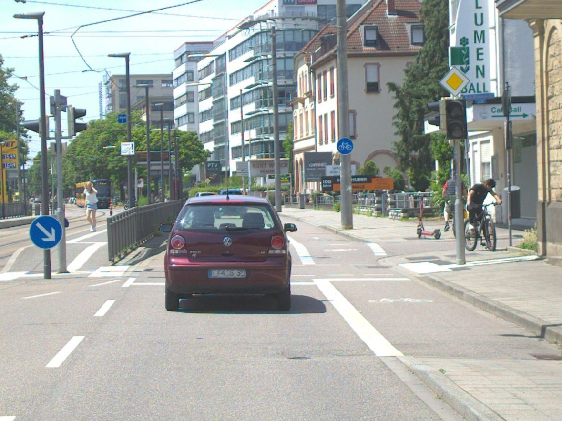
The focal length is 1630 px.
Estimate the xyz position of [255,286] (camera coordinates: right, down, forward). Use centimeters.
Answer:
(-31, 92, 1986)

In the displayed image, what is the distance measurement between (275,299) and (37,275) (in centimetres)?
744

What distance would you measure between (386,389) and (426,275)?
15747 millimetres

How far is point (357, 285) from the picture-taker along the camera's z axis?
82.5ft

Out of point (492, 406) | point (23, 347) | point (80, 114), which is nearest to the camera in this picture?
point (492, 406)

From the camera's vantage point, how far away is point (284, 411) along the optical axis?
11.0 m

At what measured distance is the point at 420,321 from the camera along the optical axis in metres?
18.7

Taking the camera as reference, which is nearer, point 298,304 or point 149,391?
point 149,391

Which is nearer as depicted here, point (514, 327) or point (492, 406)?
point (492, 406)

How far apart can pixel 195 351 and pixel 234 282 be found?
4.81 meters

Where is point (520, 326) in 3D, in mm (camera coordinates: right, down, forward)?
(2618, 1265, 17987)

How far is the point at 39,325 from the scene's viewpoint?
1768 centimetres

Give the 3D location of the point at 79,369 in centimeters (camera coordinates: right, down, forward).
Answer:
(-166, 130, 1340)

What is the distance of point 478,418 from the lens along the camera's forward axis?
10748 millimetres

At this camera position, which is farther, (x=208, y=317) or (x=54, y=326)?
(x=208, y=317)

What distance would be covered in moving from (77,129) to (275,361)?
50.4 feet

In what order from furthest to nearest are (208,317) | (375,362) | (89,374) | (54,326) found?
(208,317) > (54,326) > (375,362) > (89,374)

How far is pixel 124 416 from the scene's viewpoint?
10.6 meters

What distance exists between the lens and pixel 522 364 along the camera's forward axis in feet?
45.2

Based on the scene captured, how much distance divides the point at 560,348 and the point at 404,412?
5.02m

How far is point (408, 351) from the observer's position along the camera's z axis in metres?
15.0

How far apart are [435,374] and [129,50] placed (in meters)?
27.5

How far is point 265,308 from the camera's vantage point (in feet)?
66.3
